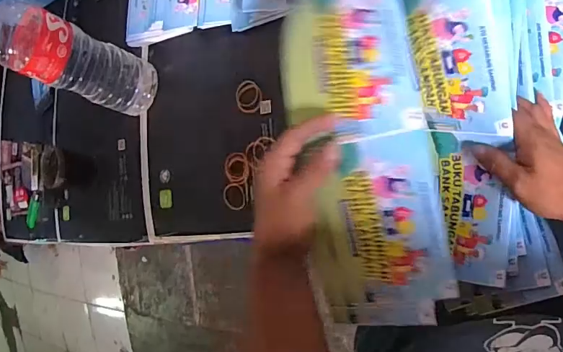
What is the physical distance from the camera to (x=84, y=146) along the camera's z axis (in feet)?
2.491

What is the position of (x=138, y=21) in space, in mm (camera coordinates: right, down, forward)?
(-234, -218, 634)

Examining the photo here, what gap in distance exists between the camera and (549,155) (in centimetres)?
33.4

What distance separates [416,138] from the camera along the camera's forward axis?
14.17 inches

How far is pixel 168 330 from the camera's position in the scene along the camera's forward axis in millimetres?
1714

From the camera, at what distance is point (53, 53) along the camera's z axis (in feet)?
1.587

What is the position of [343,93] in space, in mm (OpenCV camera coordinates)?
(55, -74, 393)

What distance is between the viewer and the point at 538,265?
0.382 meters

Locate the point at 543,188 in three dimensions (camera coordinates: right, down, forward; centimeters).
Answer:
(22.2, 1.6, 33.6)

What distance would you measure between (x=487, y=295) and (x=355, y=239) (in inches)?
6.28

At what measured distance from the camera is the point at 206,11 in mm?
604

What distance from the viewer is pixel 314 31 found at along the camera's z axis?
1.337ft

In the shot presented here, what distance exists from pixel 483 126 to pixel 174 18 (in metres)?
0.468

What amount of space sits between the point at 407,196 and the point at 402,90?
0.300 feet

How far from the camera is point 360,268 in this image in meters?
0.407
